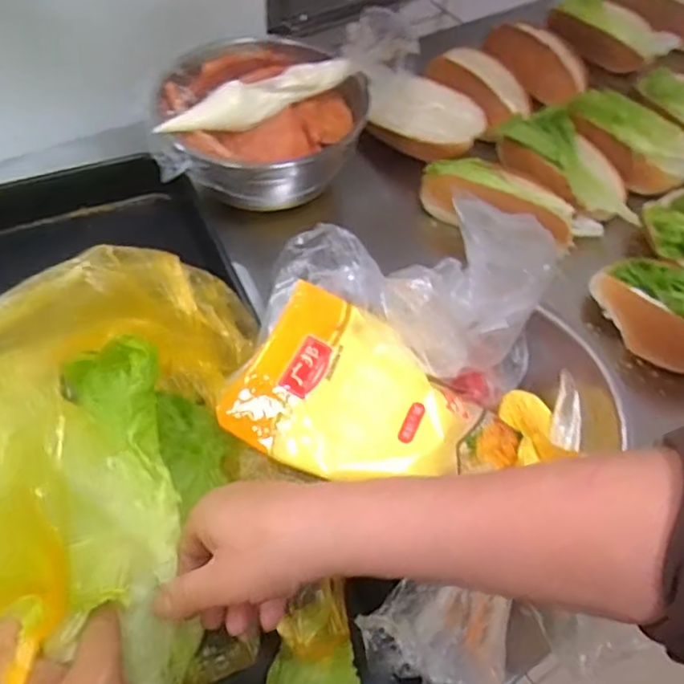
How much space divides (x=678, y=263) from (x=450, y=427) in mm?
367

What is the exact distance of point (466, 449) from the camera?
427mm

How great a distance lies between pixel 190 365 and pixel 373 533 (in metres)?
0.214

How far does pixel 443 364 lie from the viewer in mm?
397

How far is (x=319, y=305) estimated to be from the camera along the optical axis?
0.463 metres

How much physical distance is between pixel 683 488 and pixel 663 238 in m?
0.480

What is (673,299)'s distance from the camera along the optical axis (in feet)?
1.812

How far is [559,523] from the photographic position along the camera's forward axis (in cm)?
26.4

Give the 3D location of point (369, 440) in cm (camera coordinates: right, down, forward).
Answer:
(1.8, 6.5, 42.3)

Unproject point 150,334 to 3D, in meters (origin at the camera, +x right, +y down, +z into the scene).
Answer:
(-0.123, -0.005, 0.409)

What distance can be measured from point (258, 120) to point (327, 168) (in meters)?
0.088

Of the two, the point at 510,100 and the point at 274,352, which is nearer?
the point at 274,352

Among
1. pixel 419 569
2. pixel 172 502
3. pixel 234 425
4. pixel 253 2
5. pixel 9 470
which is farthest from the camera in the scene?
pixel 253 2

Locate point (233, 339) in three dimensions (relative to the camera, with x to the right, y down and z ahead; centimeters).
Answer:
(-7.9, -0.2, 46.0)

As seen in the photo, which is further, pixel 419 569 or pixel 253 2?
pixel 253 2

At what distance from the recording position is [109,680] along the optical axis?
30.7 cm

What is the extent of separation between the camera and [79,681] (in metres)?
0.303

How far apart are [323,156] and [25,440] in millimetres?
467

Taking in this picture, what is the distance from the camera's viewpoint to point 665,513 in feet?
0.804

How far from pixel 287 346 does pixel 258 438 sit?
0.067 metres

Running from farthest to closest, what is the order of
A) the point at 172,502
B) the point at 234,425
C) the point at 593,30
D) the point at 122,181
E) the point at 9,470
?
the point at 593,30
the point at 122,181
the point at 234,425
the point at 172,502
the point at 9,470

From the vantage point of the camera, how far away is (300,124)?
0.619 m

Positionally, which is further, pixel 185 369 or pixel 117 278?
pixel 185 369
